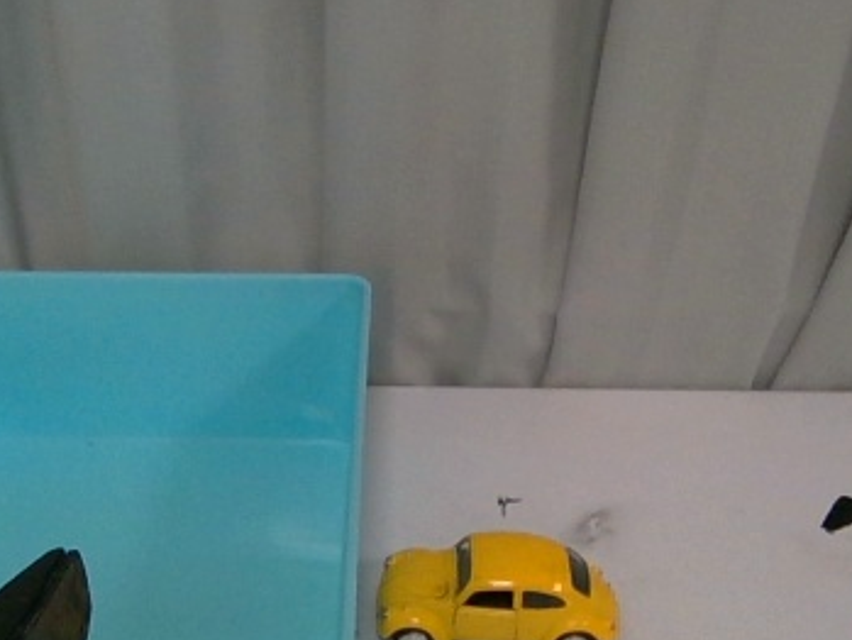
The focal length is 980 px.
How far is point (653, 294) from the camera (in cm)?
55.8
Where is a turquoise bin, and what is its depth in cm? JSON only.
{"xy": [157, 423], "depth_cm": 54.6}
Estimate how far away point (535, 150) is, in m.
0.504
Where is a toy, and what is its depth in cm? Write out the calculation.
Location: (504, 592)
Opposite edges: (379, 589), (616, 597)
Apparent size = sqrt((616 - 379)^2 + (597 - 589)^2) = 237 px
Actual size ≈ 10.3 cm
Depth = focal length * actual size / apparent size = 980 * 10.3 / 237 = 42.6 cm
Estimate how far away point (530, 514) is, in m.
0.508
